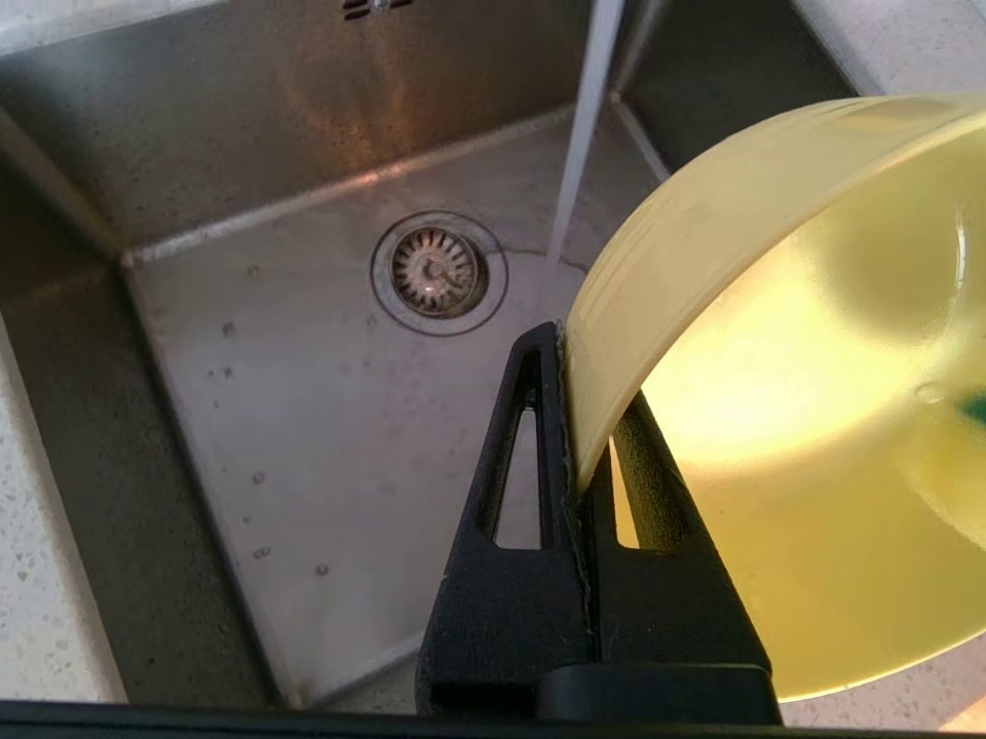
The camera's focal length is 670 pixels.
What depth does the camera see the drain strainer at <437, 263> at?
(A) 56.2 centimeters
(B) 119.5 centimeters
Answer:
(A)
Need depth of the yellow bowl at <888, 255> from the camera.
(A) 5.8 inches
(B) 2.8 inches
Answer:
(A)
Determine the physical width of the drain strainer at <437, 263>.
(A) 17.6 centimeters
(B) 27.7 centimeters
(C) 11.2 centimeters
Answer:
(C)
